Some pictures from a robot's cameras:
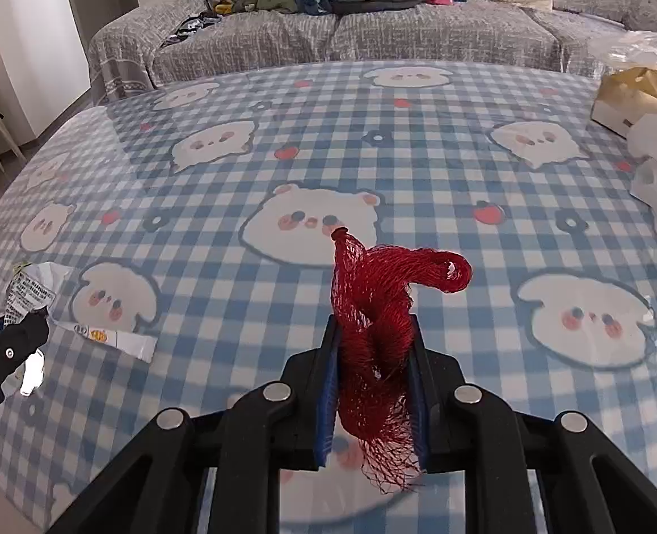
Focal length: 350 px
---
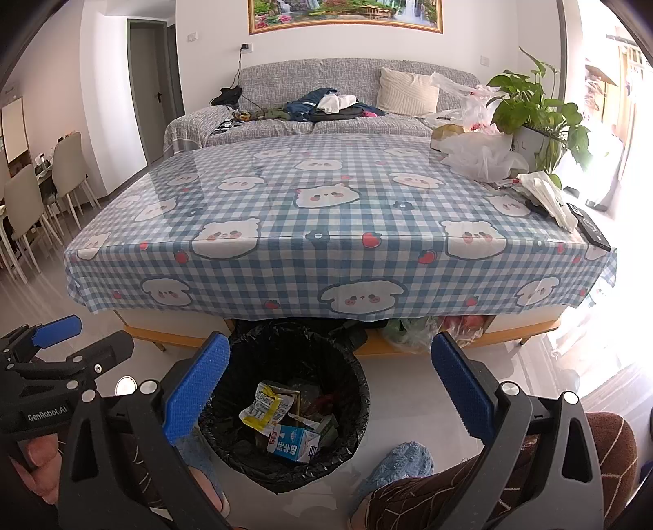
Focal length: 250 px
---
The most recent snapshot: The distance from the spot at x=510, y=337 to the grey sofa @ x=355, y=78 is 71.9 inches.
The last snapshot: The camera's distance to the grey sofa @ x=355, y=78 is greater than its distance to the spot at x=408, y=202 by 42.3 inches.
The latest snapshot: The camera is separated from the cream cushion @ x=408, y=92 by 53.8 inches.
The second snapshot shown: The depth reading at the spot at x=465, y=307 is 15.1 inches.
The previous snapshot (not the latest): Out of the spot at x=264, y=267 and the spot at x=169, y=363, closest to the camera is the spot at x=169, y=363.
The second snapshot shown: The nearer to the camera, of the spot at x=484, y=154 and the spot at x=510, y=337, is the spot at x=484, y=154.
